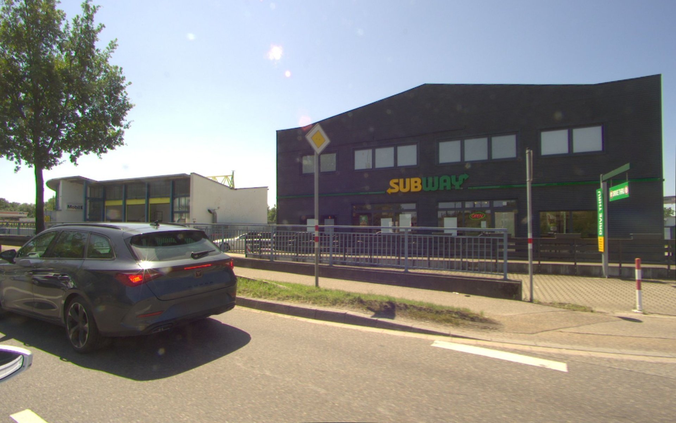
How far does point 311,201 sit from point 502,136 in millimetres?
10253

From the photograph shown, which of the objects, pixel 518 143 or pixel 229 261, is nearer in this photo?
pixel 229 261

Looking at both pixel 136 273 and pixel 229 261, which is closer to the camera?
pixel 136 273

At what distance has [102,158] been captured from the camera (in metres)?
13.6

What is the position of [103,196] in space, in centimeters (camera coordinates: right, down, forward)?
(-2323, -199, 3420)

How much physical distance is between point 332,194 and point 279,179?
3745 mm

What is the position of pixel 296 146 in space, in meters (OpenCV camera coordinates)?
(-2.46, -4.05, 20.37)

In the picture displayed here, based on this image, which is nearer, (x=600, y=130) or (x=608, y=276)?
(x=608, y=276)

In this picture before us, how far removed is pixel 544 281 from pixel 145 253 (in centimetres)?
1136

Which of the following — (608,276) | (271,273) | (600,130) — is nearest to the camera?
(271,273)

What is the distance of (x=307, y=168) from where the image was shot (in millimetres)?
20201

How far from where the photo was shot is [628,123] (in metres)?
13.9

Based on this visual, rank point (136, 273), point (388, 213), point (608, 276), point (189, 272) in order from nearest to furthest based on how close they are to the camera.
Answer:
point (136, 273), point (189, 272), point (608, 276), point (388, 213)

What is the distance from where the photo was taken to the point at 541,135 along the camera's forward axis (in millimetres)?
15117

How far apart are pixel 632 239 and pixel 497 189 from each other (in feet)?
17.3

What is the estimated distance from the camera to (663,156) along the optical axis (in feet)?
43.7

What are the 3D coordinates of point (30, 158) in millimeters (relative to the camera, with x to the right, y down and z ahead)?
(-11611, -2150, 13052)

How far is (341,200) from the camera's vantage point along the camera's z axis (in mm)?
19072

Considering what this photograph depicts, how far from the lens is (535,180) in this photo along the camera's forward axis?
1517 centimetres

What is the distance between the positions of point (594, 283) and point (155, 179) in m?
32.4

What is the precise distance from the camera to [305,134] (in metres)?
5.84

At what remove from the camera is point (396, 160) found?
17805 millimetres

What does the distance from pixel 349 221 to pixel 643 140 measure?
42.4 ft
